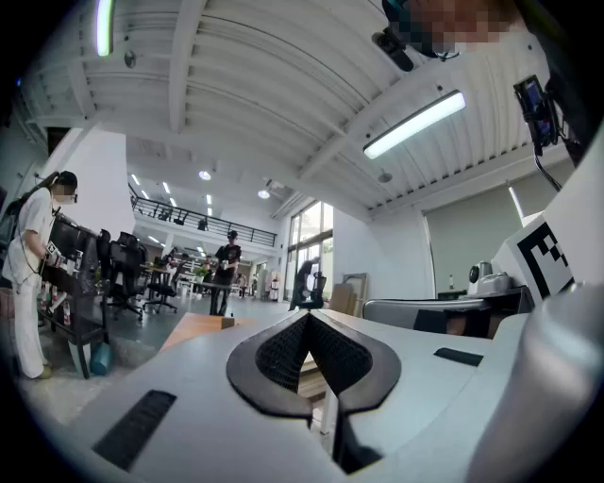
### Please report the distance between the lens and pixel (195, 196). Use m. Answer in JSON.
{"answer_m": 5.90}

### Please report the distance between the lens and pixel (403, 251). Use m. Answer in JSON.
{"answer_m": 2.42}

### Please report the distance between the lens and pixel (222, 203). Use m. Answer in JSON.
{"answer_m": 6.51}

